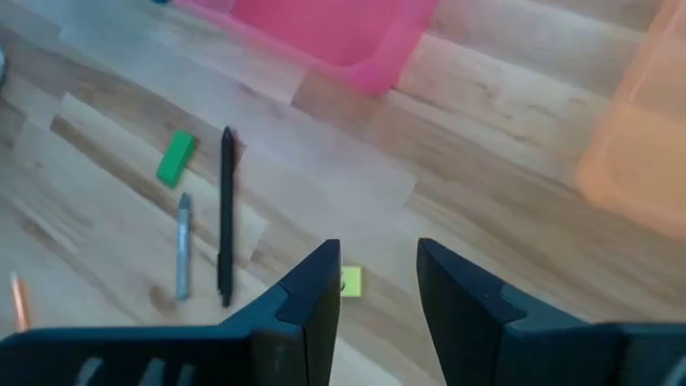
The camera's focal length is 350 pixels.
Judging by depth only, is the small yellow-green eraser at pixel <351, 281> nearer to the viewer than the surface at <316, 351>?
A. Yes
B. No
B. No
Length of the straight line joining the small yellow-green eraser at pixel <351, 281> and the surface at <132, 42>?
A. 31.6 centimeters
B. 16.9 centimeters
A. 31.6 centimeters
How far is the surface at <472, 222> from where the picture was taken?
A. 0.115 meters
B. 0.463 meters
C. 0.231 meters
C. 0.231 meters
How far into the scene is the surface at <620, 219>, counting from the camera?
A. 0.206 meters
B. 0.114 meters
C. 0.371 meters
A. 0.206 meters
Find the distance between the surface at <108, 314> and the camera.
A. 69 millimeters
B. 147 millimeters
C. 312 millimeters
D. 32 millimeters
C. 312 millimeters
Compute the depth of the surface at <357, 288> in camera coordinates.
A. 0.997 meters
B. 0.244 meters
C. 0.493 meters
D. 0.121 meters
B. 0.244 meters
